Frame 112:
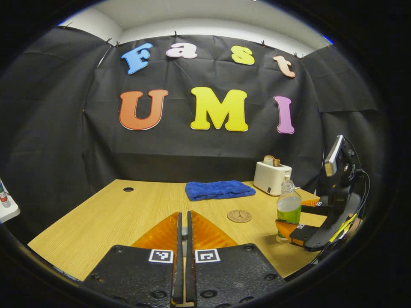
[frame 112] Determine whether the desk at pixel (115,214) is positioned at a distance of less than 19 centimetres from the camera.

No

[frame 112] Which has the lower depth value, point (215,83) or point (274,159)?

Point (274,159)

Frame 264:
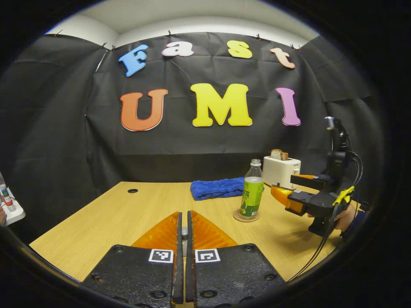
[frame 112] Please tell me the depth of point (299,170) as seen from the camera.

Approx. 79.7 centimetres

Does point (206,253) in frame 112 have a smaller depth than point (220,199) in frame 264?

Yes

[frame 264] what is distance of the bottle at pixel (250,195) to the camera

Approx. 33.6 centimetres

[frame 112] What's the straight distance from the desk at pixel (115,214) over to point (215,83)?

Approx. 89.2 centimetres

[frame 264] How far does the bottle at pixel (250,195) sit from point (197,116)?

Approx. 52.3 centimetres

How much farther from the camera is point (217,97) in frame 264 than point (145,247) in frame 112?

62.9 centimetres

